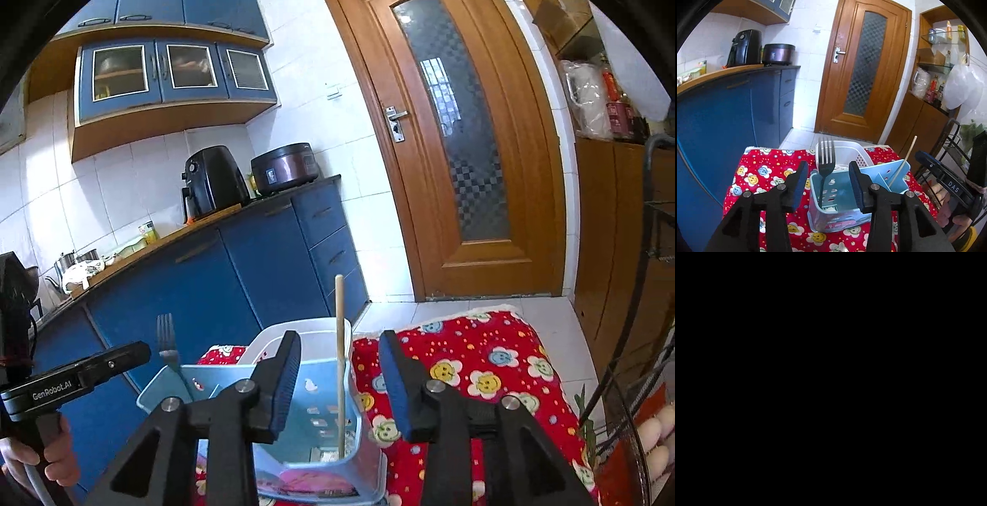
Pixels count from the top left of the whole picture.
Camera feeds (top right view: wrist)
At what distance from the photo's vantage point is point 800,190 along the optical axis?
0.084 m

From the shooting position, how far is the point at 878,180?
20.1cm

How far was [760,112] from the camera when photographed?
2.214ft

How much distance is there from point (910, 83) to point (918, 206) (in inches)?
53.30

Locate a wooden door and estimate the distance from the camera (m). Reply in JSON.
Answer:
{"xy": [861, 78], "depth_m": 1.160}

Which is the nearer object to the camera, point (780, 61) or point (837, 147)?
point (837, 147)

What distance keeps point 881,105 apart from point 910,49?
2.694 ft

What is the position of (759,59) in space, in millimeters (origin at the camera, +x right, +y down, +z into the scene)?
(-523, -546, 655)

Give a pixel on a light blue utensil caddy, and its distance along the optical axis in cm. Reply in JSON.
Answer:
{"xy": [841, 219], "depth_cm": 13.0}

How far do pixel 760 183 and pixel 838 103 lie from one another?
120.2 cm

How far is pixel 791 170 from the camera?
0.311 m

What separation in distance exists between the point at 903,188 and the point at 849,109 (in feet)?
4.036

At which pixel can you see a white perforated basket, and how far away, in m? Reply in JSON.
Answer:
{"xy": [851, 152], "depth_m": 0.340}

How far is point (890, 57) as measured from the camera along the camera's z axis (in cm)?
98.8

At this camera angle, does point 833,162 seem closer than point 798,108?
Yes

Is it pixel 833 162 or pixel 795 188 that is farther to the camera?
pixel 833 162

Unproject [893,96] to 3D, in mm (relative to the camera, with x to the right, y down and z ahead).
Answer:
(739, -424, 1209)

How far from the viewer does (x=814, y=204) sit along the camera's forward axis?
124 millimetres

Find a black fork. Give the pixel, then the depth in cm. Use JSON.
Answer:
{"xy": [825, 164], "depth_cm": 14.9}

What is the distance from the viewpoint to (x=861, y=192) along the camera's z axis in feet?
0.244

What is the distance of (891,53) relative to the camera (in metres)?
0.963

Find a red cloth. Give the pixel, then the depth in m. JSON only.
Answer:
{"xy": [761, 174], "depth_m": 0.269}
